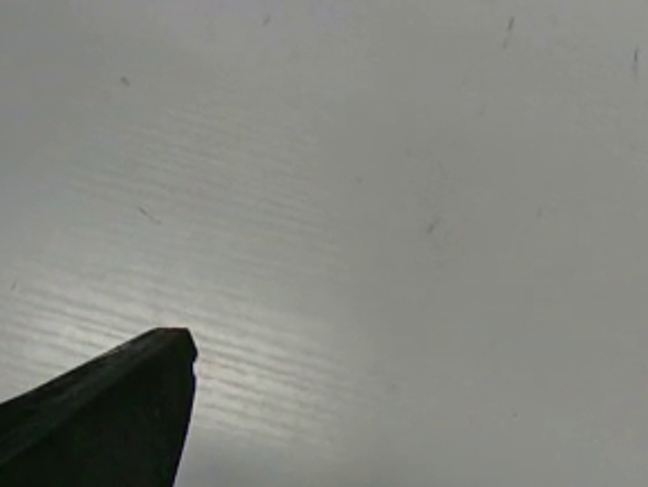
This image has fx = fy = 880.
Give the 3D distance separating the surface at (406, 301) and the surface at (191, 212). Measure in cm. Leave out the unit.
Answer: 9.5
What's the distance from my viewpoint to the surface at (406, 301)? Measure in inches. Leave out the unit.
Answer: 14.6
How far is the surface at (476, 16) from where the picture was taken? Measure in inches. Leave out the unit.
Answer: 15.8
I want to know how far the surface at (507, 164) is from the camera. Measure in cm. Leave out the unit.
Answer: 38.7
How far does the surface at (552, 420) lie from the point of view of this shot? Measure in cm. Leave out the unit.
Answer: 36.5
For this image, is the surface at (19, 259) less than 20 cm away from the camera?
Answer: No.
